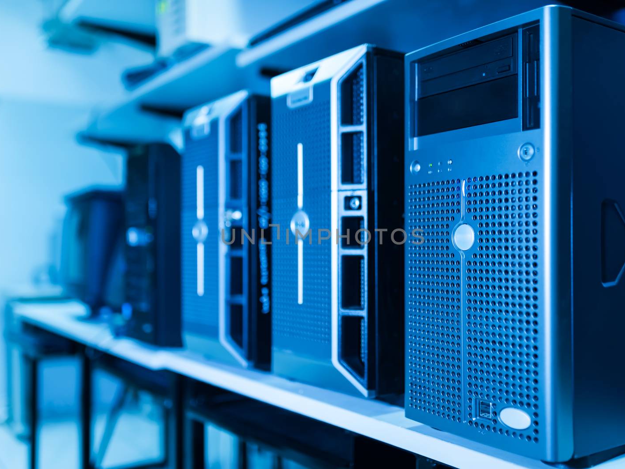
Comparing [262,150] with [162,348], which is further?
[162,348]

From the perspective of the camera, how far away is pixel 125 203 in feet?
5.17

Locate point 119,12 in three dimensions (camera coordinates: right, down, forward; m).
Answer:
(-0.73, -0.84, 2.21)

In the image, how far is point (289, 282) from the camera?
1.00m

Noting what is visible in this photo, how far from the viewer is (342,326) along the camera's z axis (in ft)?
2.94

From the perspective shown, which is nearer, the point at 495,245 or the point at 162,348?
the point at 495,245

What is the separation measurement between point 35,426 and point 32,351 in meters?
0.29

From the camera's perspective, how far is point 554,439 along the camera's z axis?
1.86 feet

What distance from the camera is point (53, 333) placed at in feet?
7.47

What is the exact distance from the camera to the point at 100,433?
297 cm

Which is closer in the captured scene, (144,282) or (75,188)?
(144,282)

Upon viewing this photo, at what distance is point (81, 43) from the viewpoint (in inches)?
129

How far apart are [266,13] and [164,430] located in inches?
72.0

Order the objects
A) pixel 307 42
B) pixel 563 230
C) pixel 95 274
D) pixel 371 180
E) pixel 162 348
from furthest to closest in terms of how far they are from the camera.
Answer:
pixel 95 274, pixel 162 348, pixel 307 42, pixel 371 180, pixel 563 230

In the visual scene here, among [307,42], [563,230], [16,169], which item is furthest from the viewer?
[16,169]

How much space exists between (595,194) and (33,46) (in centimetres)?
352

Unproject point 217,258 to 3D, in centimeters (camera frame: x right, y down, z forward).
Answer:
(-19, 5, 118)

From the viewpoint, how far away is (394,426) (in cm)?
76

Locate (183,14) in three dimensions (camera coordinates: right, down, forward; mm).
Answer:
(-320, -546, 1445)

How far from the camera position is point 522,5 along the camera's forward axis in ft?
3.09

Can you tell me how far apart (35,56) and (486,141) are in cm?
341

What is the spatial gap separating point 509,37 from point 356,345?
503 mm

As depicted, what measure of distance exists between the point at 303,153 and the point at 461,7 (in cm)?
36
